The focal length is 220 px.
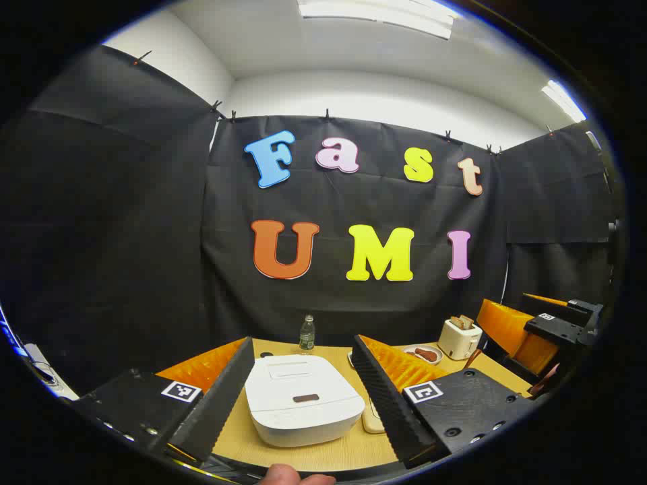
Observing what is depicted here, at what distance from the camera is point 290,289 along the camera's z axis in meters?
0.936

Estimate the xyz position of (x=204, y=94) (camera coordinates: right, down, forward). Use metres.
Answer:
(-0.616, -0.907, 0.749)

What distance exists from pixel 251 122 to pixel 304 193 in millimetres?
586

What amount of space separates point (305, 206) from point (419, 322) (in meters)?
0.868

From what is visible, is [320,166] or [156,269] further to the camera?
[320,166]

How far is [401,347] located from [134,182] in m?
1.310

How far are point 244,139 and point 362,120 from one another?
0.651m

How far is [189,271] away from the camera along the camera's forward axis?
803 mm

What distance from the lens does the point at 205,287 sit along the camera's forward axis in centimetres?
88.6

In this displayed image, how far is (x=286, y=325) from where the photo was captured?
36.17 inches

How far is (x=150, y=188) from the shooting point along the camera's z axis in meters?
0.586

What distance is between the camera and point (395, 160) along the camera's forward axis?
3.241 ft

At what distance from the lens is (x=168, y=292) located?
678mm

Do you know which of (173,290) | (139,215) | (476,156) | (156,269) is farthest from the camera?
(476,156)

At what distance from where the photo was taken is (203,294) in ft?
2.874

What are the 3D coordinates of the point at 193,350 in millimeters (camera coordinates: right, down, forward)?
(-602, 581, 756)

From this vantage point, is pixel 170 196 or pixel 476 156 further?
pixel 476 156

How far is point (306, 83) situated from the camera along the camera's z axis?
1043 millimetres

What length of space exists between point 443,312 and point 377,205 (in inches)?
28.86

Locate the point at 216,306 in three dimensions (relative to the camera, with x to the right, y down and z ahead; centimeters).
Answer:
(-51.7, 35.1, 90.6)

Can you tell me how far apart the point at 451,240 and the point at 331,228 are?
2.012ft

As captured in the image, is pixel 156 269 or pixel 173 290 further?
pixel 173 290

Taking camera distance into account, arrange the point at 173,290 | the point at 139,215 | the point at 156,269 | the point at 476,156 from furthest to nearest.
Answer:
1. the point at 476,156
2. the point at 173,290
3. the point at 156,269
4. the point at 139,215
